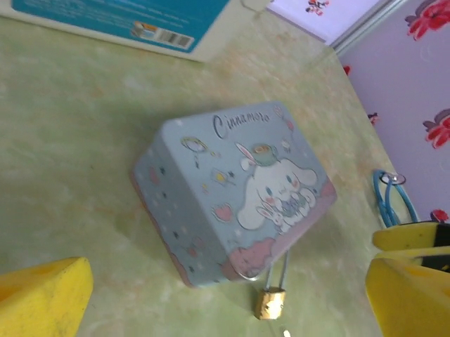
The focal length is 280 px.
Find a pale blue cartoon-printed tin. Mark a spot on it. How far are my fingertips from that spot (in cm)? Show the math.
Where the fingertips would meet: pixel (228, 254), depth ≈ 9.5 cm
Pale blue cartoon-printed tin: pixel (232, 184), depth ≈ 21.5 cm
Forward = object depth - fingertip depth = 21.5 - 9.5 = 12.0 cm
Right of the fingertips ≈ 0.5 cm
Down from the fingertips ≈ -1.7 cm
Straight-line distance = √(forward² + right² + down²) = √(12.0² + 0.5² + (-1.7)²) = 12.1 cm
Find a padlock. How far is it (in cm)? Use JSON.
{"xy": [271, 298], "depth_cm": 25.6}
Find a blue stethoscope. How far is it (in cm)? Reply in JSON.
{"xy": [392, 179], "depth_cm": 56.0}
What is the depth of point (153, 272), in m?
0.224
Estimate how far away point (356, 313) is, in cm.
34.8
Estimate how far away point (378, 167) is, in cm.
60.6
